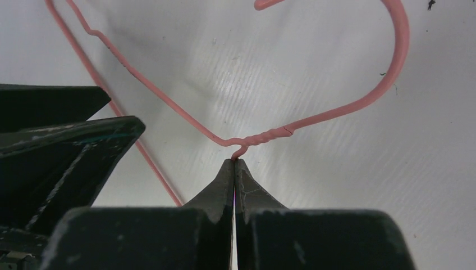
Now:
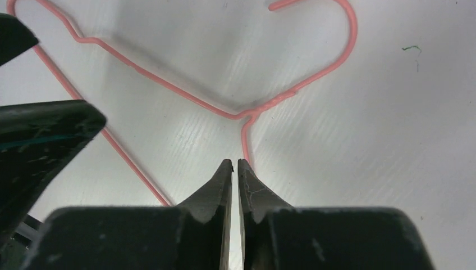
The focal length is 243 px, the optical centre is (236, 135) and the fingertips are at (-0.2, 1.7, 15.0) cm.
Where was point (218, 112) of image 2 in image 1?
[209, 135]
